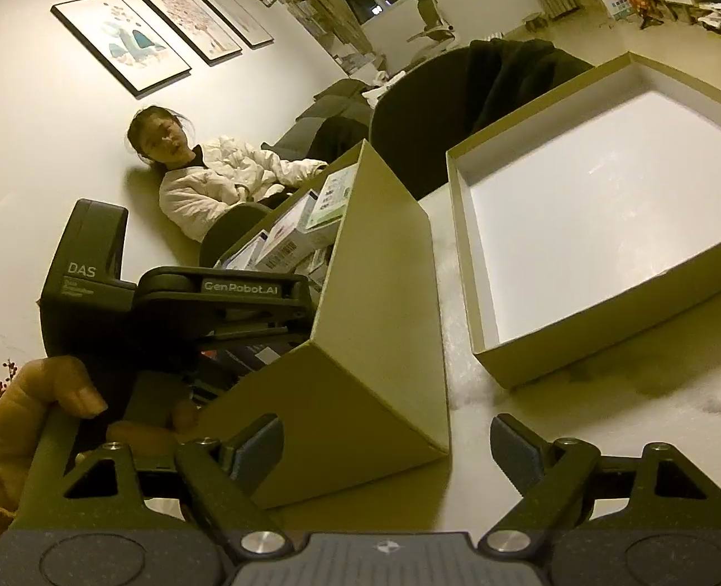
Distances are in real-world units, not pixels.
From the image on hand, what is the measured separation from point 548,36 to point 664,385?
412.6cm

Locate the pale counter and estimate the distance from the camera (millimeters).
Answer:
[705, 410], 140 millimeters

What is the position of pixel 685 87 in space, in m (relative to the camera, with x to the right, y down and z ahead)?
(0.275, -0.187, 0.248)

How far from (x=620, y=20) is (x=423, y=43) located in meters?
2.033

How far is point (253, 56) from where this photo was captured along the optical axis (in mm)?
2363

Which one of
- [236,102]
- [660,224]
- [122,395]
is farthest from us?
[236,102]

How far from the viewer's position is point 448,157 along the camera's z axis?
0.425 meters

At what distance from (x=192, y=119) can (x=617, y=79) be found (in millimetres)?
1703

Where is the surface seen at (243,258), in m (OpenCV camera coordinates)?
(-0.118, -0.036, 0.412)

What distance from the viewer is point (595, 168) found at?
0.311m

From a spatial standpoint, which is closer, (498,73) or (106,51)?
(498,73)

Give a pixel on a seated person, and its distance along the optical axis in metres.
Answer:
[216,180], 1.226 metres

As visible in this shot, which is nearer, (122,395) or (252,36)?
(122,395)

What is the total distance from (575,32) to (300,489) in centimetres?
395.5

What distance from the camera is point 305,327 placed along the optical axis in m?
0.213

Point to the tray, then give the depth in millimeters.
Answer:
(649, 300), 176 millimeters

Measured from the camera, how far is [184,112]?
1.588 meters

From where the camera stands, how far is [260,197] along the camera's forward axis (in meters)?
1.302

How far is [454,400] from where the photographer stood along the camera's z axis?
0.256 m

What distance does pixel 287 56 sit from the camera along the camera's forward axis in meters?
2.797

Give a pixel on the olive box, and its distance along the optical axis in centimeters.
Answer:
(383,337), 23.1 centimeters
